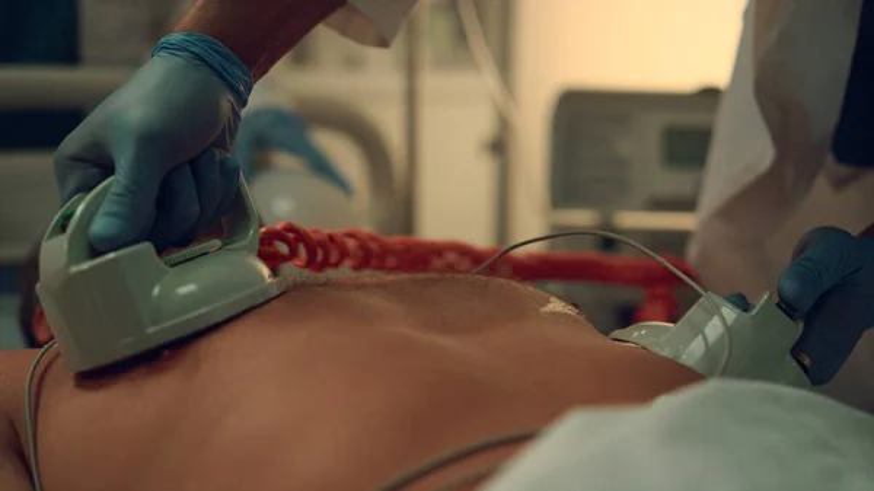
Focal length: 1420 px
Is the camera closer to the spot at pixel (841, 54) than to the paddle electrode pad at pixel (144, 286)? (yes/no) no
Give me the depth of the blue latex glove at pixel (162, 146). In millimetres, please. ~1033 millimetres
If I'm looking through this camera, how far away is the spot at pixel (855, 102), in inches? ~55.5 inches
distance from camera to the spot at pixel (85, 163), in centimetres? ~108.8 centimetres
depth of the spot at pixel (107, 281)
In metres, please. ~0.951 metres
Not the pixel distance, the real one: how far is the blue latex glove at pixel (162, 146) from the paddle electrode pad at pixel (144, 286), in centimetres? ~12.2 centimetres
